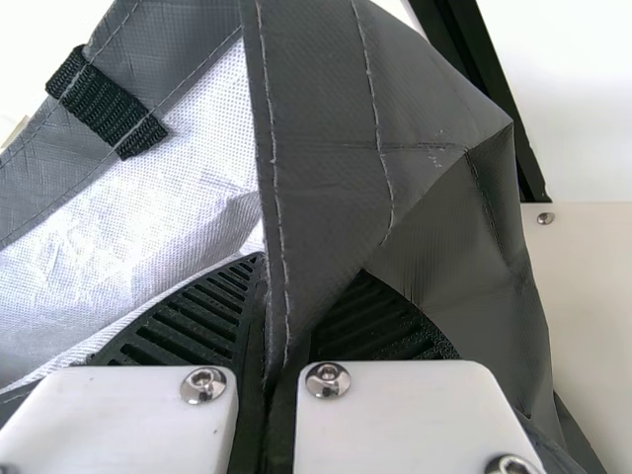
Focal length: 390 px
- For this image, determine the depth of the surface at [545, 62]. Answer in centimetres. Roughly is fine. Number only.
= 26
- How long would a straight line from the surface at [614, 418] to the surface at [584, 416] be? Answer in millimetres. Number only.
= 19
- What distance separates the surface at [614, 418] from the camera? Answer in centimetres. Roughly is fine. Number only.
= 28
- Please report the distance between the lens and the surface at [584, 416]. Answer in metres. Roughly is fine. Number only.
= 0.29
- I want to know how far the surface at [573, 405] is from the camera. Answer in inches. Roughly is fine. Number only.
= 12
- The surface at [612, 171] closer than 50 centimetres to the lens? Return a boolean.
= true
